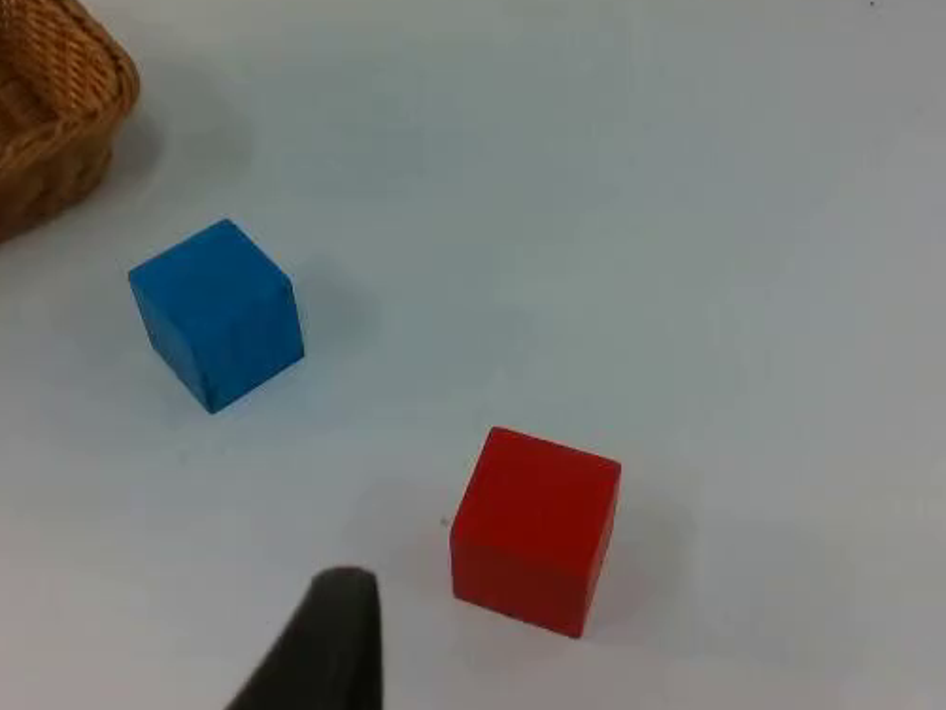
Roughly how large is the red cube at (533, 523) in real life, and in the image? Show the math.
Physical size ~ 6.5 cm
Opposite edges: (506, 615), (557, 445)
Size in the image = sqrt((557 - 506)**2 + (615 - 445)**2) = 177 px
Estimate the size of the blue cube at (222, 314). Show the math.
Physical size ~ 6.8 cm
Opposite edges: (178, 243), (264, 381)
Size in the image = sqrt((264 - 178)**2 + (381 - 243)**2) = 163 px
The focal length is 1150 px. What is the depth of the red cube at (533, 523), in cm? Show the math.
Depth = focal length * physical size / size in the image = 1150 * 6.5 / 177 = 42.2 cm
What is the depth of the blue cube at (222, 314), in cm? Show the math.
Depth = focal length * physical size / size in the image = 1150 * 6.8 / 163 = 48.0 cm
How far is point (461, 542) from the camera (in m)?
0.392
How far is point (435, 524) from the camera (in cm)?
44.7
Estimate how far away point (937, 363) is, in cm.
49.1
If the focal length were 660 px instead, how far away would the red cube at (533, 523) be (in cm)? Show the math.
Depth = focal length * physical size / size in the image = 660 * 6.5 / 177 = 24.2 cm
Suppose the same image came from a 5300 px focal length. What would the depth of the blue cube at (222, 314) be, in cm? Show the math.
Depth = focal length * physical size / size in the image = 5300 * 6.8 / 163 = 221.1 cm
